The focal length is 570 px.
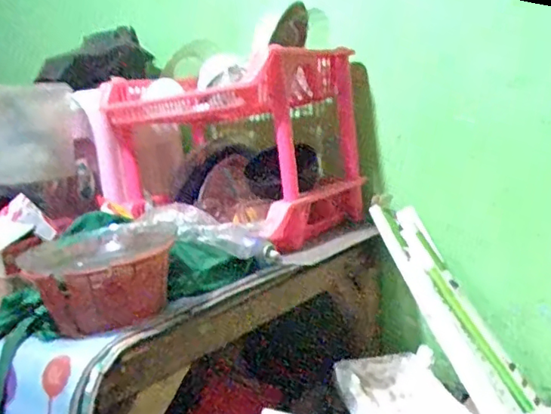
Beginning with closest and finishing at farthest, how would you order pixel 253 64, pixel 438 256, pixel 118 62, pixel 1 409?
pixel 1 409, pixel 253 64, pixel 438 256, pixel 118 62

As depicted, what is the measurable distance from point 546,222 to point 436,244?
190 millimetres

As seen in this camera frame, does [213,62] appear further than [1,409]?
Yes

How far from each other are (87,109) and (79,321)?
1.838ft

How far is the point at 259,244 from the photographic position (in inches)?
36.48

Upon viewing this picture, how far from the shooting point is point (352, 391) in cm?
104.6

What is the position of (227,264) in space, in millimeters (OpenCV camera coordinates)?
(-74, 89, 883)

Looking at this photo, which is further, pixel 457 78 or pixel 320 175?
pixel 320 175

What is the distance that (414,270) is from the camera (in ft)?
3.402

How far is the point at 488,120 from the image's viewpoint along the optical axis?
983 millimetres

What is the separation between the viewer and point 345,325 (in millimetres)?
1057

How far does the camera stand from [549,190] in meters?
0.983

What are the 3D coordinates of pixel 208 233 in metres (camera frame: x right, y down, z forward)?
(-0.101, 0.039, 0.864)

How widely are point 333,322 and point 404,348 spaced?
205mm

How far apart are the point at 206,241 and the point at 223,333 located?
13.9 cm

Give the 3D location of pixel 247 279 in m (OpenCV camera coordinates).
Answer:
(-0.042, 0.110, 0.876)

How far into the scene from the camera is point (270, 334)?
0.934 metres

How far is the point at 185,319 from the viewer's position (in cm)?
76.9

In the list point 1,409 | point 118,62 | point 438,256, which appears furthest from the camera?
point 118,62

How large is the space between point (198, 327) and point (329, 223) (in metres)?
0.388

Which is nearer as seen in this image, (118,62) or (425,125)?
(425,125)

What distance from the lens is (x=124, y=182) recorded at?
4.027 feet

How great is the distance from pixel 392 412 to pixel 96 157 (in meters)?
0.769
